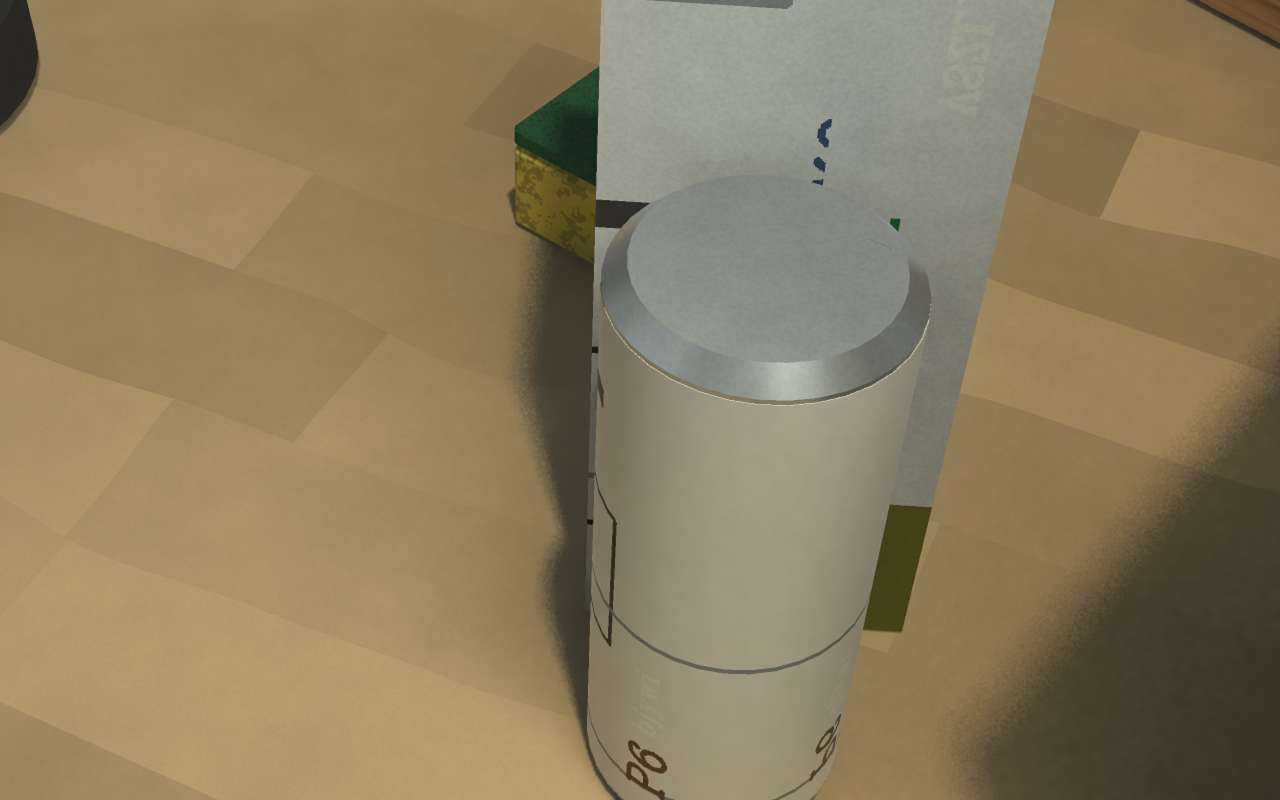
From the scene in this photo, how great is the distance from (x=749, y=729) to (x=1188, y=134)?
288mm

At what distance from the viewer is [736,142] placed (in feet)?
0.985

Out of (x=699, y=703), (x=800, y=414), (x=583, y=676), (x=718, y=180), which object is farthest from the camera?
(x=583, y=676)

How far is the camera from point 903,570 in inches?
14.96

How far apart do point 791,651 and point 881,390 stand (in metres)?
0.062

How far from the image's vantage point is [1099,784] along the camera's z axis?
0.371 meters

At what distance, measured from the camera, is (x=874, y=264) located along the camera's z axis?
0.280 meters

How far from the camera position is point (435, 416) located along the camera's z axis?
0.437 metres

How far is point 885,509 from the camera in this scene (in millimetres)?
304

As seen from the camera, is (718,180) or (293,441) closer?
(718,180)

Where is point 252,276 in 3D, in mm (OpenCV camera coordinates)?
(-104, -33, 471)

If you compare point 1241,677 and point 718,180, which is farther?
point 1241,677

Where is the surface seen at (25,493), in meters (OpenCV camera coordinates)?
(-0.145, 0.022, 0.415)

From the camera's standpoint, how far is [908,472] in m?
0.358

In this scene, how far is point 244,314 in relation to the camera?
1.510ft

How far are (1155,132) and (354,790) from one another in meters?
0.317

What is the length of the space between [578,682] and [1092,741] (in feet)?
0.366

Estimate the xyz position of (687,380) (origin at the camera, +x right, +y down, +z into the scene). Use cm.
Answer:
(0.7, -0.3, 26.6)

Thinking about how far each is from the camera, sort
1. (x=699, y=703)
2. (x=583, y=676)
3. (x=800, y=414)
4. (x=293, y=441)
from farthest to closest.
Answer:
(x=293, y=441)
(x=583, y=676)
(x=699, y=703)
(x=800, y=414)

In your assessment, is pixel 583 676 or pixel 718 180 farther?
pixel 583 676

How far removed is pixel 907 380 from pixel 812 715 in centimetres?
8.4

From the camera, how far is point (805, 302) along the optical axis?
273 millimetres

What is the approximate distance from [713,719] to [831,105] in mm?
114
